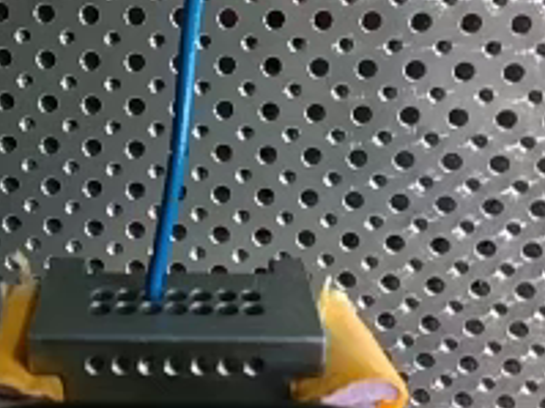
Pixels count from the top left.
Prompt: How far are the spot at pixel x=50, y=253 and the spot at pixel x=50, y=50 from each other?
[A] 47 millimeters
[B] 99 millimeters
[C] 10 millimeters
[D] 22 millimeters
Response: B

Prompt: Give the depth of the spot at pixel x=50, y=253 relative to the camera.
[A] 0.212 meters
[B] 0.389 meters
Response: B

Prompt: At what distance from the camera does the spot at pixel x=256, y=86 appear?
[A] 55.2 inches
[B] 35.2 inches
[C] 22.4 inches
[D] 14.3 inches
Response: D

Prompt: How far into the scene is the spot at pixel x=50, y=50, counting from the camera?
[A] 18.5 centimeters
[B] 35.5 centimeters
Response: B

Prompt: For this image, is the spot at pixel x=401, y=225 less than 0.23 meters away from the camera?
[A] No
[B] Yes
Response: A

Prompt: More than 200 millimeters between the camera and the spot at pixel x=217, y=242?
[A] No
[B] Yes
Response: B

